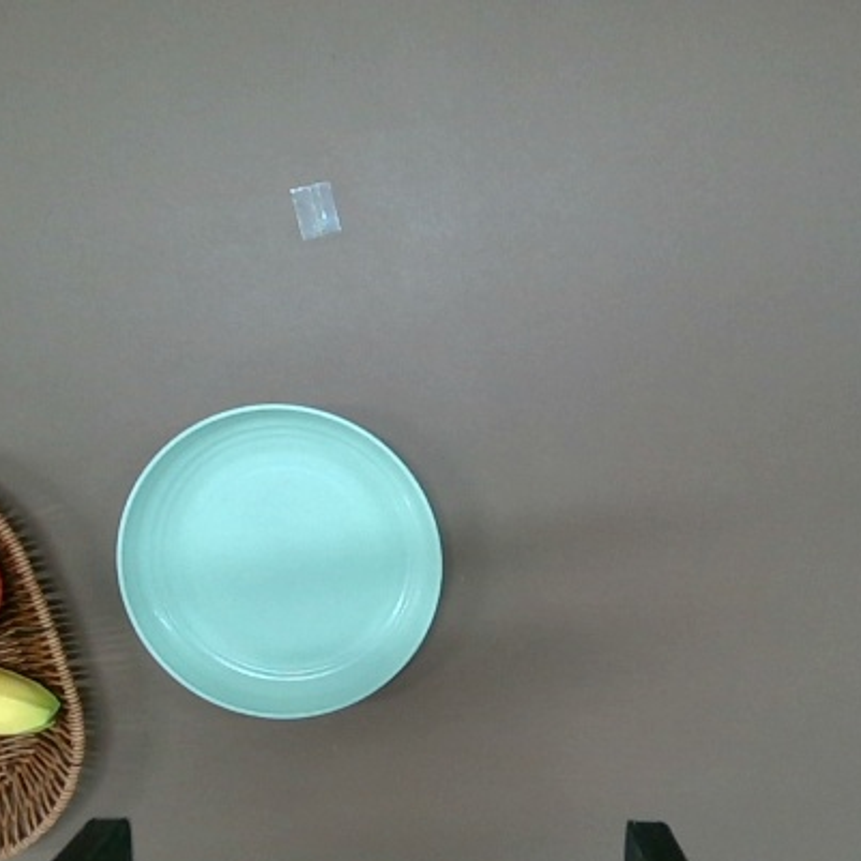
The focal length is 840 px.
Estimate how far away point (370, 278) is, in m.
0.503
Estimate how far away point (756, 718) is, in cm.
56.0
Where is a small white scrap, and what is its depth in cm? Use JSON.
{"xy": [314, 205], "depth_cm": 49.3}
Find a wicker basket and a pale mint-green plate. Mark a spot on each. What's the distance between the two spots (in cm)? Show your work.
Wicker basket: at (5, 793), depth ≈ 54.0 cm
Pale mint-green plate: at (278, 537), depth ≈ 52.8 cm
Difference across the image ≈ 24.7 cm
Depth difference = 54.0 - 52.8 = 1.2 cm
Distance = √(difference across the image² + depth difference²) = √(24.7² + 1.2²) = 24.7 cm
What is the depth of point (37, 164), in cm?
48.6
